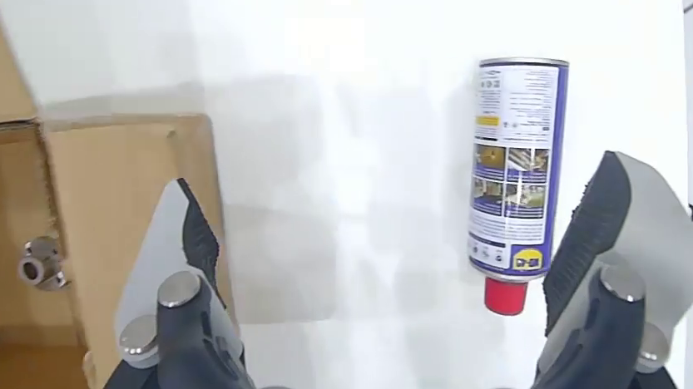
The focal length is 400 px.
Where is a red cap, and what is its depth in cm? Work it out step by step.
Location: (504, 297)
Opposite edges: (484, 294), (524, 301)
Span in pixels = √((524 - 484)² + (301 - 294)²) = 41 px
True span ≈ 3.1 cm
Depth = focal length · true span / span in pixels = 400 · 3.1 / 41 = 30.2 cm
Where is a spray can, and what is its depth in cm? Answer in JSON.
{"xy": [519, 127], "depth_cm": 27.5}
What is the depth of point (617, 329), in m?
0.071
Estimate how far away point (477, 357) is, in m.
0.370
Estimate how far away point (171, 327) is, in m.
0.076
